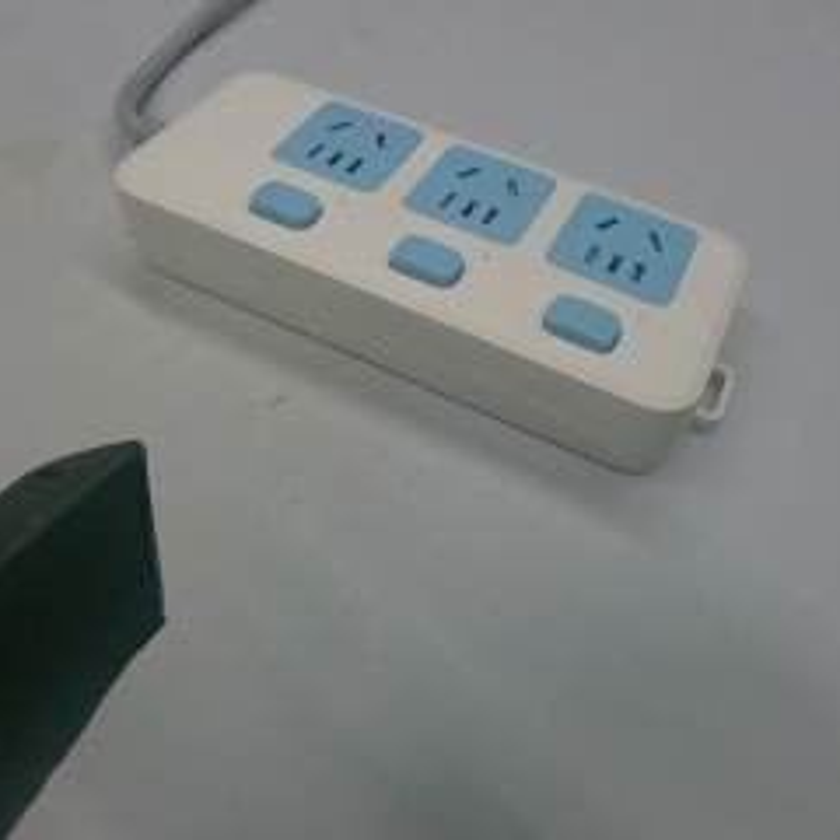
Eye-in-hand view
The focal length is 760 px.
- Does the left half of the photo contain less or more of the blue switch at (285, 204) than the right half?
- More
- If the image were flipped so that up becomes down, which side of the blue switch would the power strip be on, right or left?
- Right
